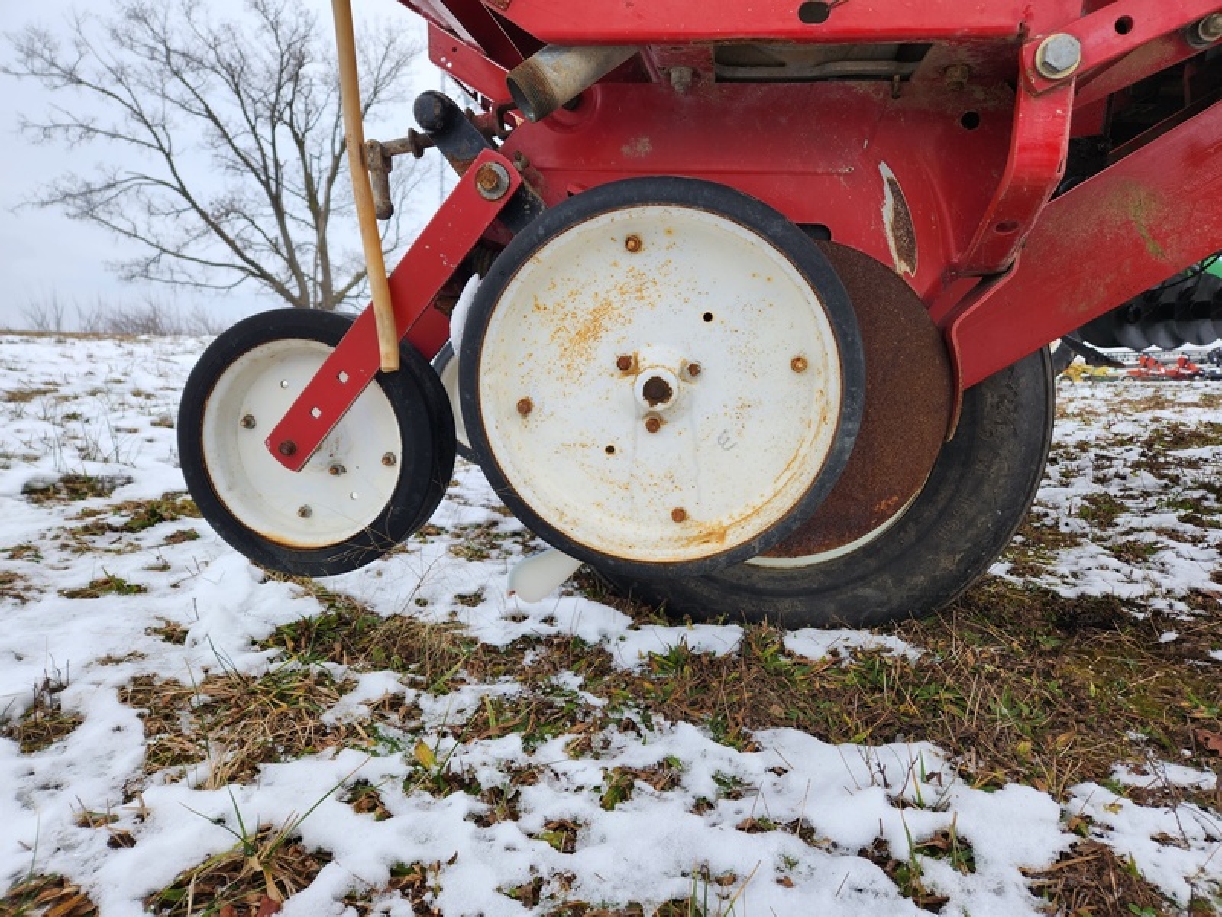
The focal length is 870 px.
The length of the red support bracket located at x=408, y=309 is what? Tell me briefly.
=> Best guess, 42.5 cm.
Depth of the black rubber tire located at x=915, y=538 from the viewer? Answer in a sentence.
=> That's 109.0 cm.
